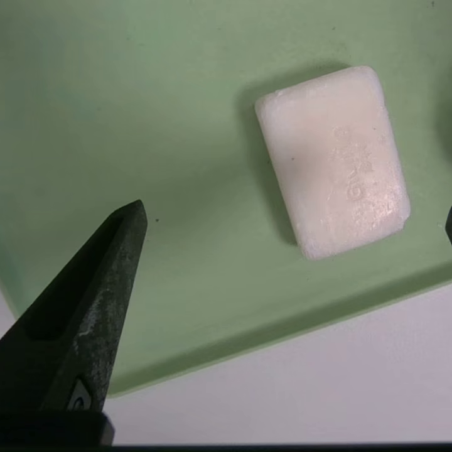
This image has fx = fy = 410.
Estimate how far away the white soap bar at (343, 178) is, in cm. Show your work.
Physical size ≈ 8.4 cm
Opposite edges: (312, 79), (365, 244)
Size in the image = sqrt((365 - 312)^2 + (244 - 79)^2) = 173 px
Depth = focal length * physical size / size in the image = 410 * 8.4 / 173 = 19.9 cm
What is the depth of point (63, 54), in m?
0.202
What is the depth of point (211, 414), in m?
0.248
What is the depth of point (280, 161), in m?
0.193
